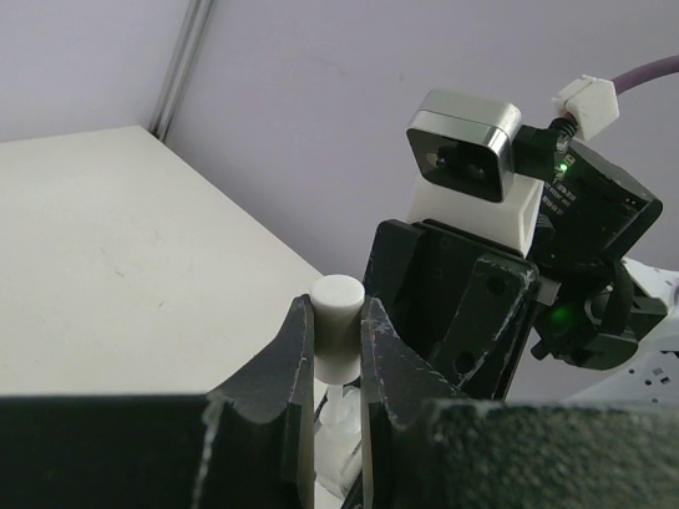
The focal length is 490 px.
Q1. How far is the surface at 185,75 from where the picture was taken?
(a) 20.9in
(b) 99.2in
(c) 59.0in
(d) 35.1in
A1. d

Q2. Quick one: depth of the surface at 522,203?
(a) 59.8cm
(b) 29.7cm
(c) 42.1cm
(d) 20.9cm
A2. d

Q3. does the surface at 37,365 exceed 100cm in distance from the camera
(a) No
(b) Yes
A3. a

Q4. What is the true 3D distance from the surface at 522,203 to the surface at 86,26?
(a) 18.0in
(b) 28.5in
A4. b

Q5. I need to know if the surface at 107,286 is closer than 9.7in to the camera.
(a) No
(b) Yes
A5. a

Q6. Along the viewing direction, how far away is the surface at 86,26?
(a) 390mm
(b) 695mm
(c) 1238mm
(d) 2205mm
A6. b

